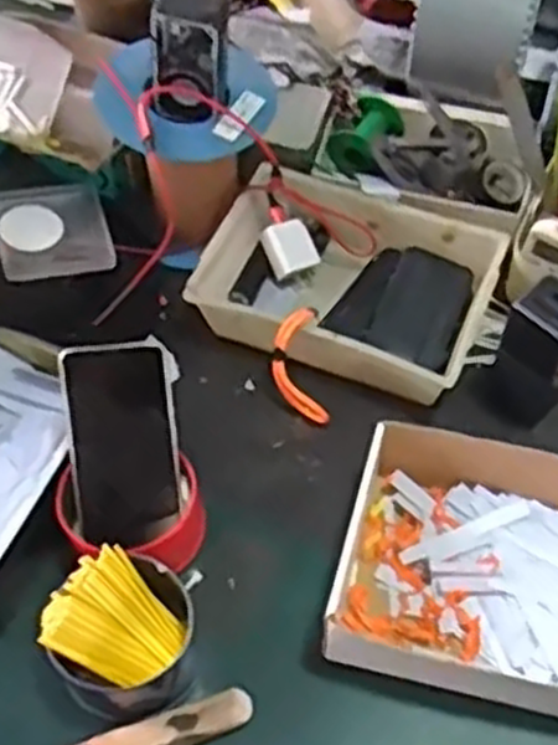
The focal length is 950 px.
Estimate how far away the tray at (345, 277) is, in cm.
85.4
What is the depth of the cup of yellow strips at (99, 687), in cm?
67.0
